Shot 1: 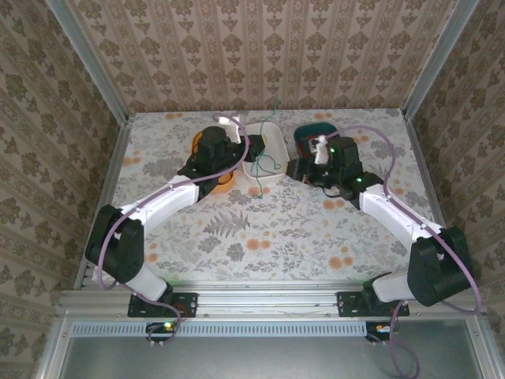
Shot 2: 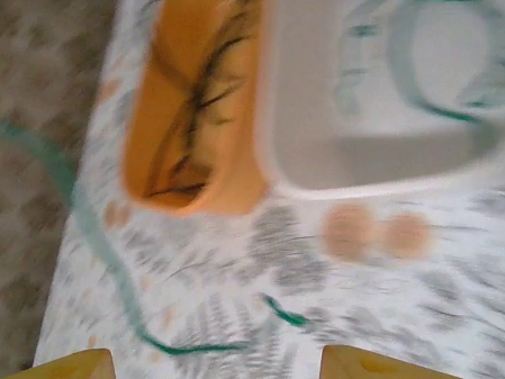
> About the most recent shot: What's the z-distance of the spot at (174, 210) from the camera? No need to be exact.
About 0.34 m
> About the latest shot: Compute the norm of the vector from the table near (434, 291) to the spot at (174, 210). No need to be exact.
About 0.19 m
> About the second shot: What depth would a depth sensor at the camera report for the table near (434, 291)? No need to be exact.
About 0.25 m
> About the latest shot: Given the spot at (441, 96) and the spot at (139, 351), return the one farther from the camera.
The spot at (139, 351)
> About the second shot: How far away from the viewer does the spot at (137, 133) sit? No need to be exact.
About 0.43 m
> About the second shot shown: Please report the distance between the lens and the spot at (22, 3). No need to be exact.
About 0.67 m
